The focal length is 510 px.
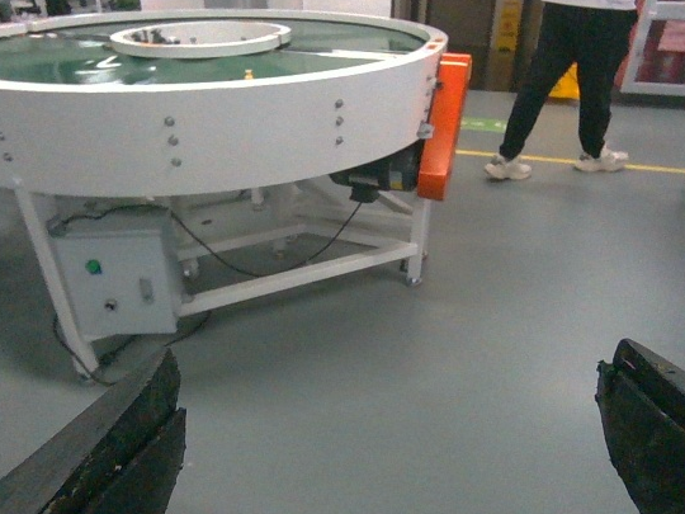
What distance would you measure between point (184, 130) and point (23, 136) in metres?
0.341

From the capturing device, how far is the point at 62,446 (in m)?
0.074

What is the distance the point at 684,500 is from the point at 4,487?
9.7 cm

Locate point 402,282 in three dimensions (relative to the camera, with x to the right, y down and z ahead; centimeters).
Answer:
(22.2, 9.4, 189.9)

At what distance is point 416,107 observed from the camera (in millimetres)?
1403

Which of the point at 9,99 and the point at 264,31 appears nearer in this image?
the point at 9,99

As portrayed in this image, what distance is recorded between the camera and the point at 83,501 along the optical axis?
0.240 ft

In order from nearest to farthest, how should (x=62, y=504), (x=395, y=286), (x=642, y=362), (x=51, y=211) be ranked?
(x=62, y=504) → (x=642, y=362) → (x=51, y=211) → (x=395, y=286)

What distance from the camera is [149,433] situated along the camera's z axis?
8.8 cm

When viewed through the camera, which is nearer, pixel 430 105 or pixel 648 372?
pixel 648 372

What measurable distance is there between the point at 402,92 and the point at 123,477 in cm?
133.5

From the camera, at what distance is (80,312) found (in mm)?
1347

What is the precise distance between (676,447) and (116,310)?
1432 mm

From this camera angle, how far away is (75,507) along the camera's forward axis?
72 millimetres

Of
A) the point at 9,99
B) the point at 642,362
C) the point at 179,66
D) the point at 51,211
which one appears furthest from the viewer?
the point at 179,66

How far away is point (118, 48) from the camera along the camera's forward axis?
1.582 metres

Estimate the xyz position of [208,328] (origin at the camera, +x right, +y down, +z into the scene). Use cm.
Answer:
(-43.4, 23.2, 168.3)

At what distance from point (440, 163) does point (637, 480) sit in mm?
1447

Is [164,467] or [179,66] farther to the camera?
[179,66]

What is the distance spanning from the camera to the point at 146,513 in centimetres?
8.9

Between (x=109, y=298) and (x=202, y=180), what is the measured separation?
17.50 inches

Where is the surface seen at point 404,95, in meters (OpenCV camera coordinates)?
(0.159, -0.418, 1.329)

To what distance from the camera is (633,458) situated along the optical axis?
8.9 centimetres
